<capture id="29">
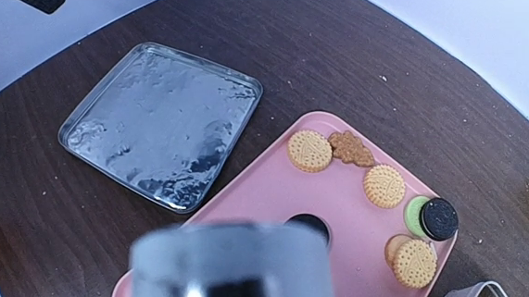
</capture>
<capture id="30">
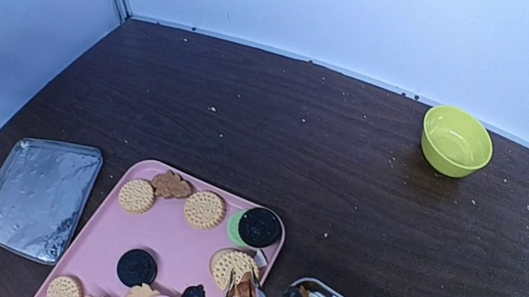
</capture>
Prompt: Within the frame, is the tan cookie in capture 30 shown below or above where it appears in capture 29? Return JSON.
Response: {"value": "below"}

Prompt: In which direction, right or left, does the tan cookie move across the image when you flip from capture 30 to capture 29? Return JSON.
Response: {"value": "right"}

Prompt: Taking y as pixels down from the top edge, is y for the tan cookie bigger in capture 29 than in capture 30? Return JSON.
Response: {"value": "no"}

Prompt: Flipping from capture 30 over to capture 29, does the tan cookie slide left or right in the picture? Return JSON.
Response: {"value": "right"}

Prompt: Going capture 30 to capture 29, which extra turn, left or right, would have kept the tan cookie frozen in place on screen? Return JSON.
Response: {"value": "right"}

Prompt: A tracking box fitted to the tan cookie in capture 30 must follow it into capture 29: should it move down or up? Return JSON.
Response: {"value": "up"}

